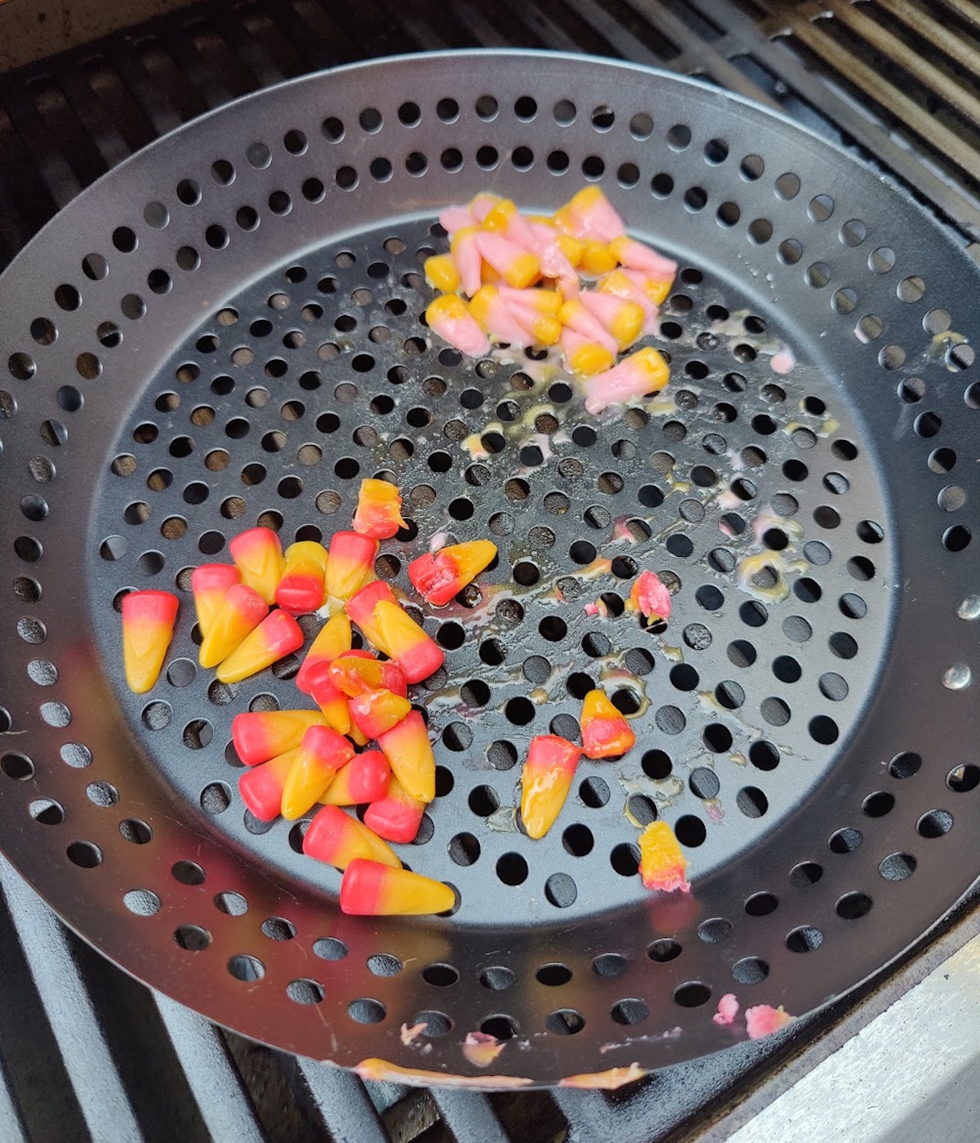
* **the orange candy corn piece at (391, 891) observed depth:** 11 inches
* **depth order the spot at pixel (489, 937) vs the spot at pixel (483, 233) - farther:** the spot at pixel (483, 233)
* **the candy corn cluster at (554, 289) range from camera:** 14 inches
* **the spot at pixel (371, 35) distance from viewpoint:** 16 inches
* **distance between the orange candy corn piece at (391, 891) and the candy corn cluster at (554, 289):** 7 inches
